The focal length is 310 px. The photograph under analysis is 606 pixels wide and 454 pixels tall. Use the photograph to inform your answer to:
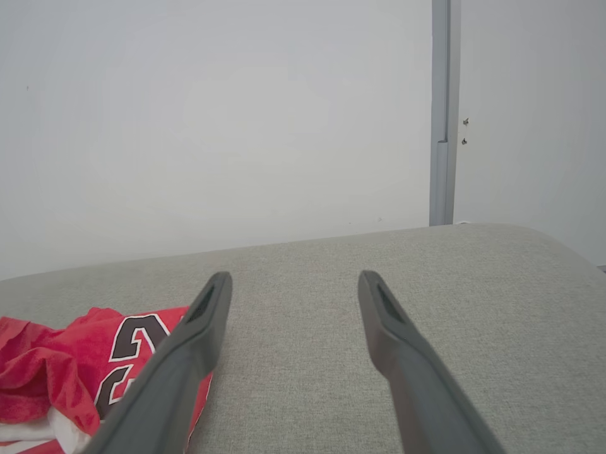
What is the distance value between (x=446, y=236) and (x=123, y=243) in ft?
2.286

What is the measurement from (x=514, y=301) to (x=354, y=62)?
0.477 m

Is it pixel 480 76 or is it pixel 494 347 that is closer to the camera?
pixel 494 347

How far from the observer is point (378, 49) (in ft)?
1.900

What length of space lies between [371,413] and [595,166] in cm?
80.7

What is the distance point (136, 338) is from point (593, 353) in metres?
0.377

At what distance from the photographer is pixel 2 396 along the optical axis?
192mm

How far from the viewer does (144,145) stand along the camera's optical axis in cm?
64.8

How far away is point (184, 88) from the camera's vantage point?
1.995ft

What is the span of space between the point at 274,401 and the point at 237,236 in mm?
510

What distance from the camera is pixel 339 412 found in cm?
22.4

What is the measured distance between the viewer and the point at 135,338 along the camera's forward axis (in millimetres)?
253

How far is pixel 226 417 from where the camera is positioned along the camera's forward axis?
0.231m

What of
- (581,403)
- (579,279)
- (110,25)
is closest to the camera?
(581,403)

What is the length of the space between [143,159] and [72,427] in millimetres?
566

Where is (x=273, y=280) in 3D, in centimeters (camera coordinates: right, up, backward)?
(-3.8, -6.9, -39.7)

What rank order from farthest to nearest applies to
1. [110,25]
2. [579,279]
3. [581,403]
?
1. [110,25]
2. [579,279]
3. [581,403]

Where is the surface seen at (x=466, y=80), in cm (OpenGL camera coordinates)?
(32.3, 29.0, -65.0)

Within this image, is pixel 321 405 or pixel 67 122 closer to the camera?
pixel 321 405

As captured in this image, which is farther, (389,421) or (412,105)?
(412,105)

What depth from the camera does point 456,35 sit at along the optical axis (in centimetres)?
61.6

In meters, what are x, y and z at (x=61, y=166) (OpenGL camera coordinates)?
(-0.534, 0.136, -0.667)

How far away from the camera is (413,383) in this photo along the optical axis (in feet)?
0.224
